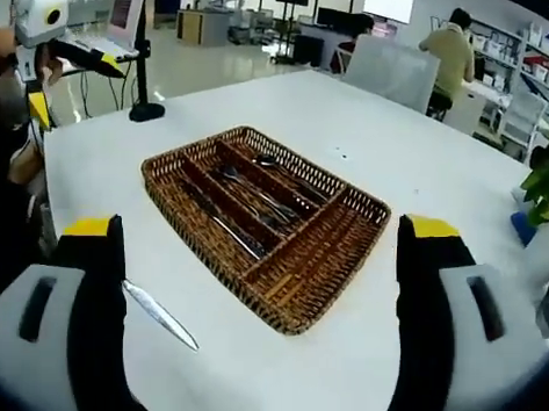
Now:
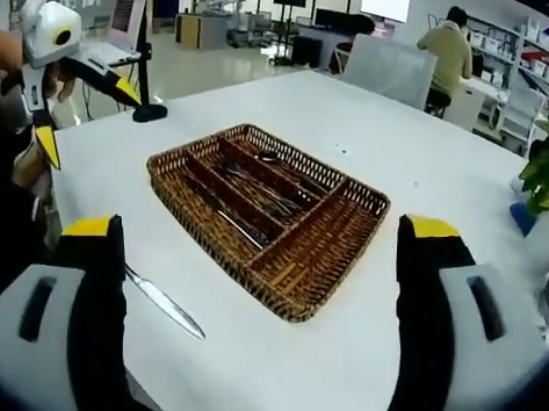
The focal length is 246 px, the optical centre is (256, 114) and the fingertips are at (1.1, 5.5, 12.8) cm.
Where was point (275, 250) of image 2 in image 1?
[271, 260]
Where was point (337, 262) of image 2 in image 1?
[334, 274]
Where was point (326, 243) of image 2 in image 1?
[324, 253]
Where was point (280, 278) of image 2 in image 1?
[275, 289]
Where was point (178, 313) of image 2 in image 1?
[172, 323]
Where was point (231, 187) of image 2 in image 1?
[227, 193]
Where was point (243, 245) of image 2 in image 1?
[238, 255]
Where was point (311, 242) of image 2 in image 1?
[309, 251]
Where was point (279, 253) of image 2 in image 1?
[275, 263]
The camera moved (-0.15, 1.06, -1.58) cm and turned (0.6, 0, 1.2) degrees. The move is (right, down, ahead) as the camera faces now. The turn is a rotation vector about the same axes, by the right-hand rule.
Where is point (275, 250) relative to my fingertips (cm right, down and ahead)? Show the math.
In image 1: (271, 260)
Lens distortion: too large to triangulate
Estimated depth ≈ 28.3 cm
Right of the camera ≈ 2.4 cm
Down from the camera ≈ 17.7 cm
From the fingertips = (right, down, depth) - fingertips = (2.4, 17.7, 28.3) - (1.1, 5.5, 12.8) = (1.3, 12.2, 15.5) cm
Between the fingers? no
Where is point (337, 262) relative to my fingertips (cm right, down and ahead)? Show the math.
In image 1: (334, 274)
Lens distortion: too large to triangulate
Estimated depth ≈ 28.6 cm
Right of the camera ≈ 11.3 cm
Down from the camera ≈ 21.0 cm
From the fingertips = (right, down, depth) - fingertips = (11.3, 21.0, 28.6) - (1.1, 5.5, 12.8) = (10.2, 15.5, 15.8) cm
Between the fingers? no
